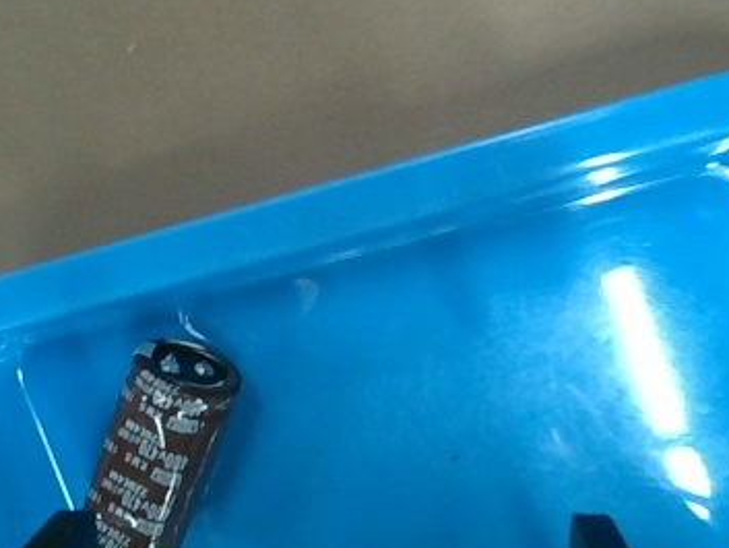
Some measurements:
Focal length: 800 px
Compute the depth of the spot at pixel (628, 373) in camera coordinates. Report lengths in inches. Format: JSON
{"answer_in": 9}
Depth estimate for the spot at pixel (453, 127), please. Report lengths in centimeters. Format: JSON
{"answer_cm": 21}
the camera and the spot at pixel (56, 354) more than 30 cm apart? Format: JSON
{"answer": false}
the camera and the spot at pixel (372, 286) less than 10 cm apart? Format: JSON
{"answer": false}
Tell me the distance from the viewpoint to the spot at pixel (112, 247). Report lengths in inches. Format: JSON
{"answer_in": 8}
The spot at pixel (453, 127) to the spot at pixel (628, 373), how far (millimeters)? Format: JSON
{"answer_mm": 83}
